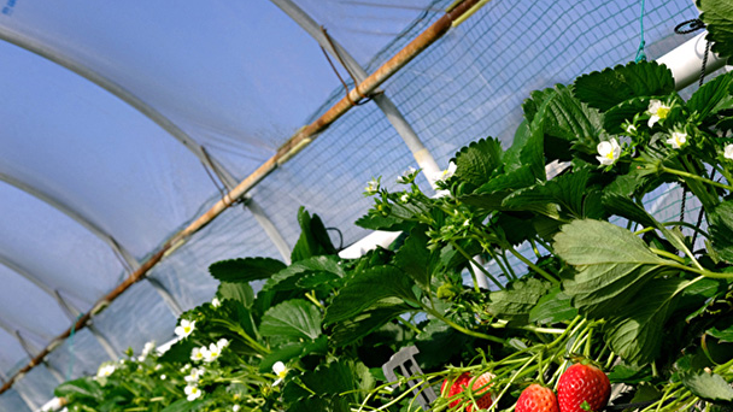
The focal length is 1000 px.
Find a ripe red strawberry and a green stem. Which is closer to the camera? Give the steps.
Ripe red strawberry: pixel (581, 398), depth ≈ 55.9 cm
Green stem: pixel (459, 327), depth ≈ 66.0 cm
Depths: 55.9 < 66.0
Closer to the camera: ripe red strawberry
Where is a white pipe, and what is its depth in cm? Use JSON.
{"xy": [691, 60], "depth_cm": 70.0}
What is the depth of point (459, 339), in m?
0.687
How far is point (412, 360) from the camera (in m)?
0.684
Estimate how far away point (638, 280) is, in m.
0.506
